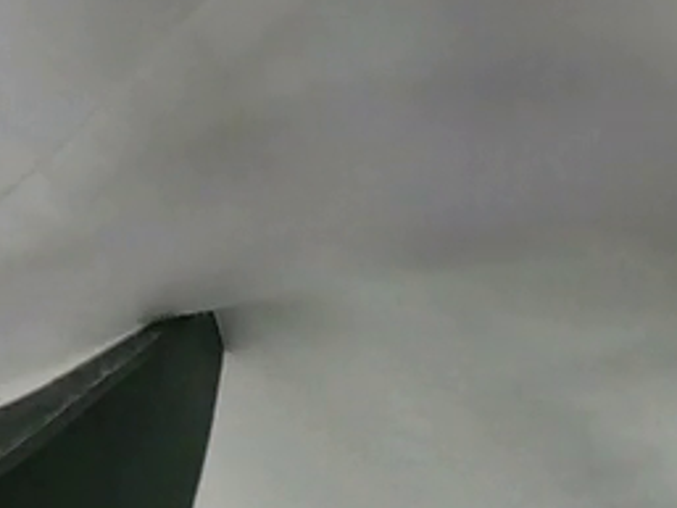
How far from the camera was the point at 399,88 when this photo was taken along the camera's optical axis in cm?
13.1

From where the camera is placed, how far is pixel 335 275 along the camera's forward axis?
0.490 ft

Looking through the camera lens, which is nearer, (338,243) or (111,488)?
(111,488)

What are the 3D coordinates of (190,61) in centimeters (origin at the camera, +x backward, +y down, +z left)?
(-13.4, -2.5, 1.8)

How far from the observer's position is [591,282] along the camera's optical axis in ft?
0.471

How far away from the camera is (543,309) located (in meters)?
0.147

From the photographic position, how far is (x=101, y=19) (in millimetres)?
133

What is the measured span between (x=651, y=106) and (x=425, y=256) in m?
0.038

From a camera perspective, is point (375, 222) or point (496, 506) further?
point (496, 506)

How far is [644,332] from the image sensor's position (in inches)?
5.79

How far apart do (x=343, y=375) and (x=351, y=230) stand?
2.6cm

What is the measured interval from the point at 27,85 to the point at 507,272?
68 millimetres

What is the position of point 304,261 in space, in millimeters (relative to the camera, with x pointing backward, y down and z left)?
(-149, 1, 4)

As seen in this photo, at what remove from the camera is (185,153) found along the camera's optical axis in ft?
0.466

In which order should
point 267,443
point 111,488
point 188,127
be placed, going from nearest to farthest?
1. point 111,488
2. point 188,127
3. point 267,443

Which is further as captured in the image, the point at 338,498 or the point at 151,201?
the point at 338,498

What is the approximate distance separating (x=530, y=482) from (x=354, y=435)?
30 mm

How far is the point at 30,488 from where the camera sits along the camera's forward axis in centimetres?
10.0

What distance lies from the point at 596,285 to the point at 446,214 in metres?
0.024

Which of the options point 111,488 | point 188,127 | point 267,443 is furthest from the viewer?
point 267,443

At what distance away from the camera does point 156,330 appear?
0.138 metres

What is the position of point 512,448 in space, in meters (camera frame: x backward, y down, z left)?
(-0.163, 0.031, -0.028)
